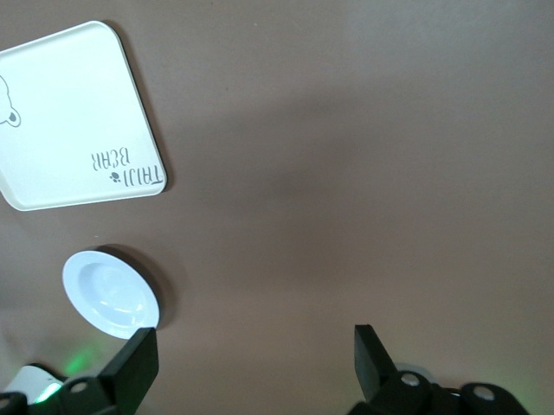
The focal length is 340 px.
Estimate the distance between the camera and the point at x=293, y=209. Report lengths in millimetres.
521
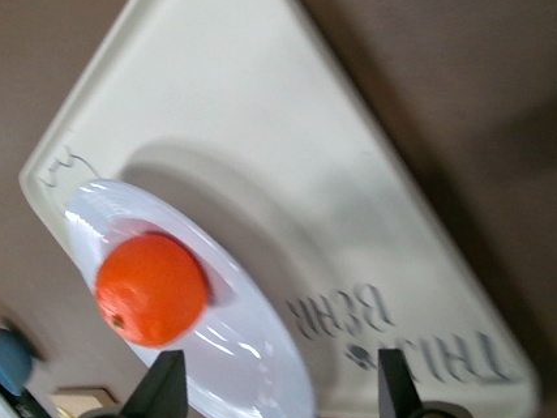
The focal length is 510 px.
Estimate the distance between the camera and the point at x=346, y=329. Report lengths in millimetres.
295
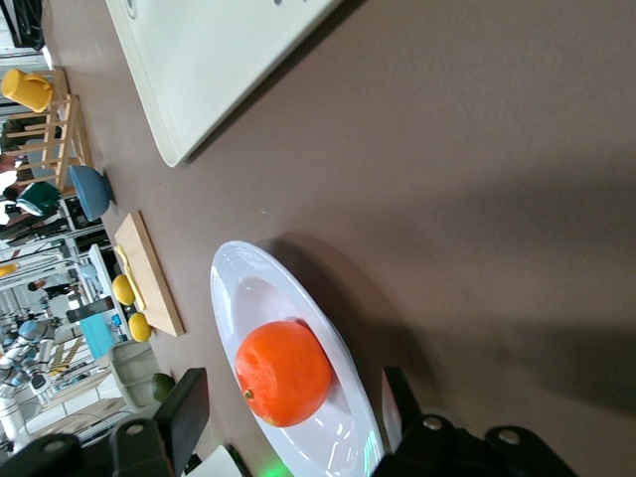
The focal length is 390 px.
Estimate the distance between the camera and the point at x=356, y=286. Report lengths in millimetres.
237
